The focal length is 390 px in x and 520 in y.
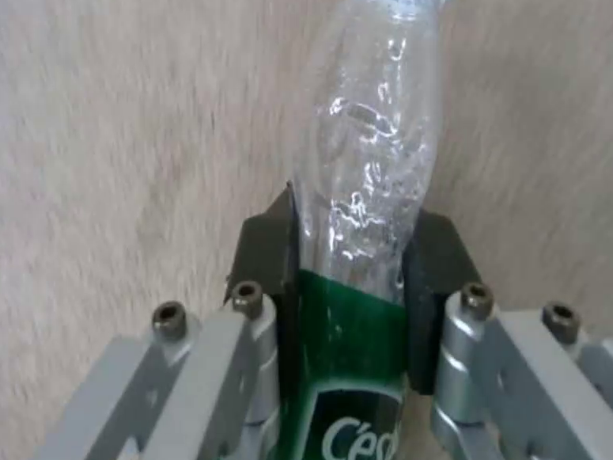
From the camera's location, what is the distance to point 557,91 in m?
0.176

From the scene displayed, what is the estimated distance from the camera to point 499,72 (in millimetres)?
183

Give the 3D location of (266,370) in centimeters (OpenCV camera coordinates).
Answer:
(-0.9, 2.4, 8.7)

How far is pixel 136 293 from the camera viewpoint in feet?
0.592

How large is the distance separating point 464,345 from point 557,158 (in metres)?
0.120

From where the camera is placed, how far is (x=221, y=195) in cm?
18.6

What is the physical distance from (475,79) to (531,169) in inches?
1.63

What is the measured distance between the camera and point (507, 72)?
0.182m

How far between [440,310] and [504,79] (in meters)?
0.129

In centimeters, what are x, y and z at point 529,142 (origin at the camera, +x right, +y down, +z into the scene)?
(10.1, -3.0, 17.2)

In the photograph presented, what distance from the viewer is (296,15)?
0.204 meters

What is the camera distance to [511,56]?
18.4cm

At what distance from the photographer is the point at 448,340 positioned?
3.45 inches

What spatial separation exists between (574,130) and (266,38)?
0.151m

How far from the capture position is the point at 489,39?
188 millimetres

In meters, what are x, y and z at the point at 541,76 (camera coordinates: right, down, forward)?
(0.111, -0.054, 0.180)
